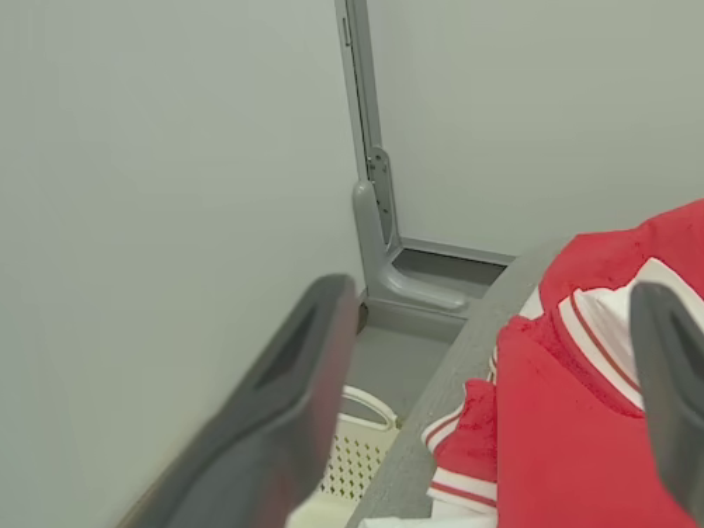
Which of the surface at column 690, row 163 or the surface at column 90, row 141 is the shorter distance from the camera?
the surface at column 90, row 141
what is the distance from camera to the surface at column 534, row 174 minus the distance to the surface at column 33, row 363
0.401 m
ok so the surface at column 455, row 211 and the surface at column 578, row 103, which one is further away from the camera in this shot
the surface at column 455, row 211
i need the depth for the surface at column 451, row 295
1.002 m
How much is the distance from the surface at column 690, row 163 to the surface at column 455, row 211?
0.359 m
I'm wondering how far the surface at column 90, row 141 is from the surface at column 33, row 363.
0.175 m
